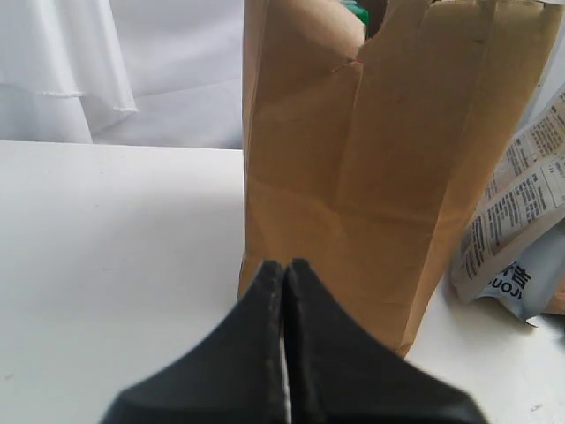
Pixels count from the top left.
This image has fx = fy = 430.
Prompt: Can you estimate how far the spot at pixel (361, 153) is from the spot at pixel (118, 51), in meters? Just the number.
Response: 0.716

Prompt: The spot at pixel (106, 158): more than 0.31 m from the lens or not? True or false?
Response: true

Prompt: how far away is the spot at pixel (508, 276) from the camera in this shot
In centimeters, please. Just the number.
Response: 37.9

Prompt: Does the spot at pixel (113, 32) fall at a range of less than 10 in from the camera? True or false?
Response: false

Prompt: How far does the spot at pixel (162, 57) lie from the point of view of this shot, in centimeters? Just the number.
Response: 83.8

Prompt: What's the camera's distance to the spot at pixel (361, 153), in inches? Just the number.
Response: 9.2

